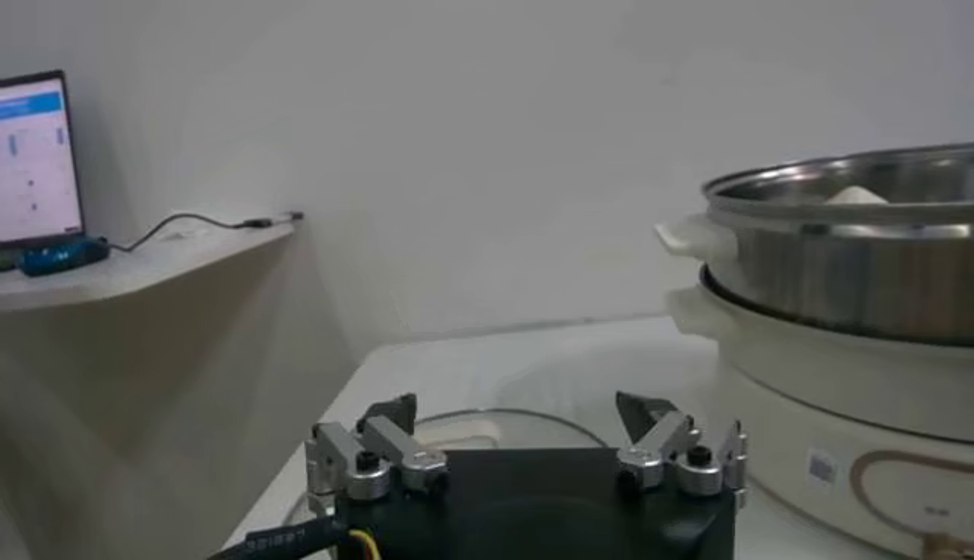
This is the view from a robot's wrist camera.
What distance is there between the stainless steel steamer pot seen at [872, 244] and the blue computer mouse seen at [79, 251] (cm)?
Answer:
About 70.4 cm
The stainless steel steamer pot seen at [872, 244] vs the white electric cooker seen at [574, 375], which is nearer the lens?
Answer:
The stainless steel steamer pot
